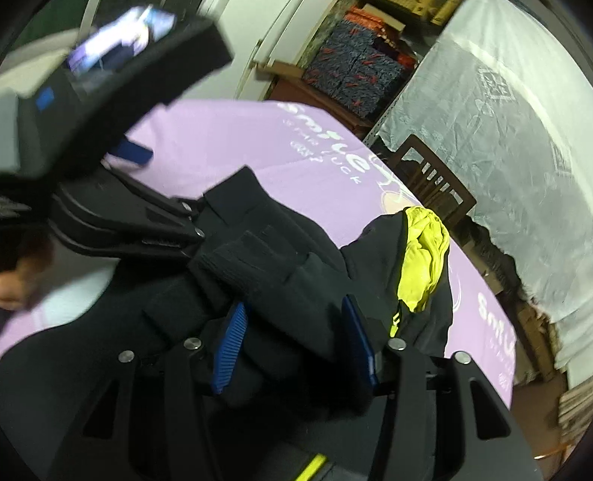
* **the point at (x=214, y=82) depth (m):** 0.951
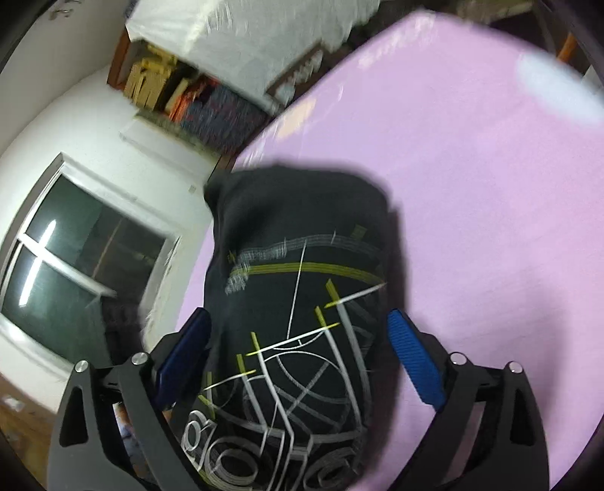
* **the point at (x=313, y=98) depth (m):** 0.557
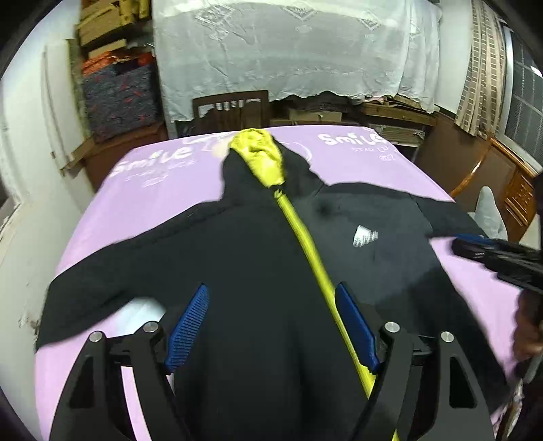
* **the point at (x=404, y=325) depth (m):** 0.179
